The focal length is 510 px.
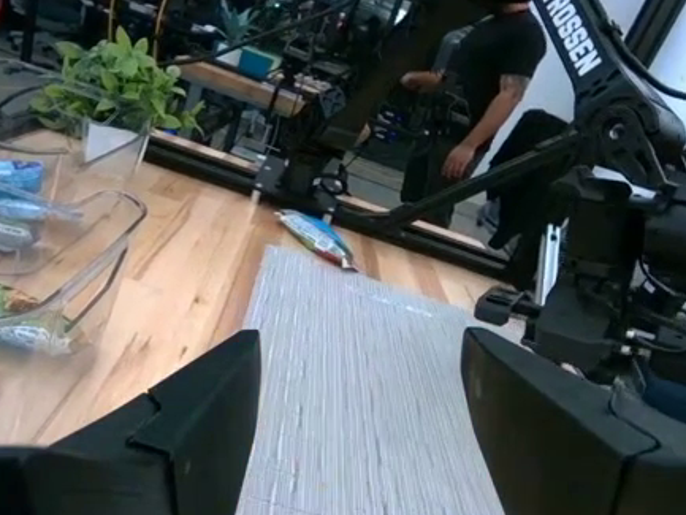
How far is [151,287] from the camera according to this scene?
17.01 inches

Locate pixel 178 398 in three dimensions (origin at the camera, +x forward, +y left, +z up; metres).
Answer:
(0.071, 0.023, -0.020)

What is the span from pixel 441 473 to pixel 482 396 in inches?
11.24

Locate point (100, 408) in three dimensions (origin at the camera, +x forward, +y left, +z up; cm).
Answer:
(29.6, 14.4, -9.0)

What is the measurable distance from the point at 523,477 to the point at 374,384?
0.347 m

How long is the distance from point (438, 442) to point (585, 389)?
32.9 cm

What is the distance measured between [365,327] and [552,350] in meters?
0.170

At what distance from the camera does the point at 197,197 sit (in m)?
0.659

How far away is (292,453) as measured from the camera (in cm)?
32.0

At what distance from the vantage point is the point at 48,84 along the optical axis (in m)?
0.559

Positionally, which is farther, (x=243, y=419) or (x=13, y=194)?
(x=13, y=194)

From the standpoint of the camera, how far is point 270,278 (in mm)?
527

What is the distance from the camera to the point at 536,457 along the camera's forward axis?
78mm

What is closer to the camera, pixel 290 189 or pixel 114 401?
pixel 114 401

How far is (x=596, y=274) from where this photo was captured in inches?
16.52

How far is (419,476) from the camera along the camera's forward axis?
1.120 ft

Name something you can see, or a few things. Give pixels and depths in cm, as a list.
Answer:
- table [182, 276]: 46.9 cm

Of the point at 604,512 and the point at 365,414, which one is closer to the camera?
the point at 604,512
